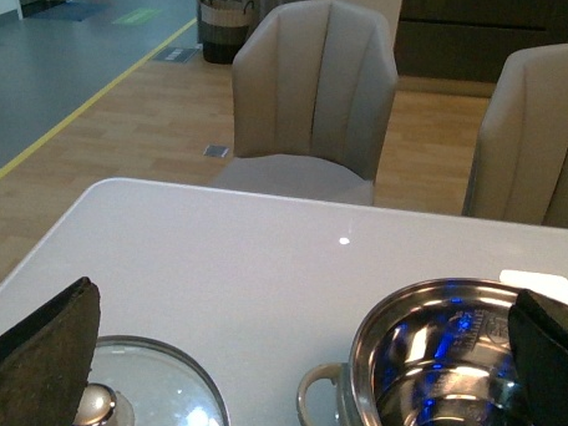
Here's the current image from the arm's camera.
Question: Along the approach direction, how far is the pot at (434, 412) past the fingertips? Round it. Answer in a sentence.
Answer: In the pointing direction, the distance still to close between the jaws and the pot at (434, 412) is 0.20 meters.

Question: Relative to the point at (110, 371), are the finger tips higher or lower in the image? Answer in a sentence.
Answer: In the image, the finger tips appear higher than the point at (110, 371).

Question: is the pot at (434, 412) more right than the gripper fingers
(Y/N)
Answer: Y

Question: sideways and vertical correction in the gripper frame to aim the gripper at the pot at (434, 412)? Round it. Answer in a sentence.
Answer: The in-plane displacement from the gripper axis to the pot at (434, 412) amounts to 0.14 meters to the right and 0.31 meters down.

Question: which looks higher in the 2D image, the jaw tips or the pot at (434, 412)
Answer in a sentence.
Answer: In the 2D image, the jaw tips appear higher than the pot at (434, 412).

